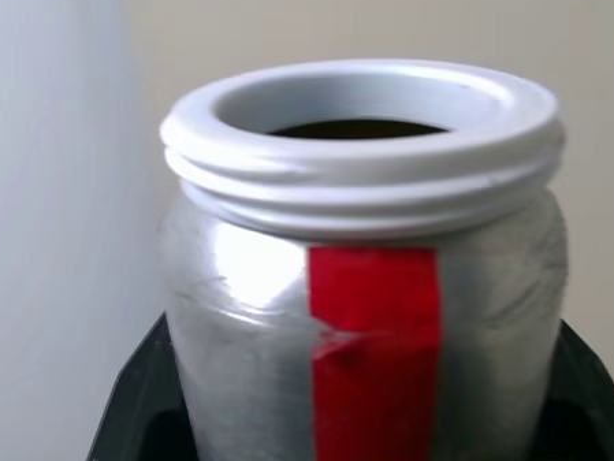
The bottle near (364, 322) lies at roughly six centimetres from the camera.
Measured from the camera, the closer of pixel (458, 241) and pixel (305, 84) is pixel (458, 241).
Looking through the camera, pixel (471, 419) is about seven centimetres away.
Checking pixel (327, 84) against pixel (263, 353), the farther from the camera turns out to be pixel (327, 84).
